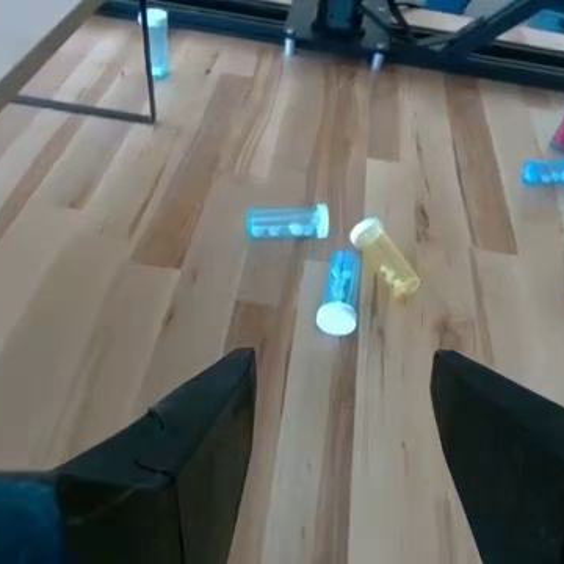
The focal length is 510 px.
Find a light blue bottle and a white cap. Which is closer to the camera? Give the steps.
Light blue bottle: pixel (563, 171), depth ≈ 48.4 cm
White cap: pixel (337, 314), depth ≈ 33.7 cm
Comparison: 33.7 < 48.4
Answer: white cap
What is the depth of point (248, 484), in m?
0.28
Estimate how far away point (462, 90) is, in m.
0.60
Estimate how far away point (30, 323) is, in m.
0.33
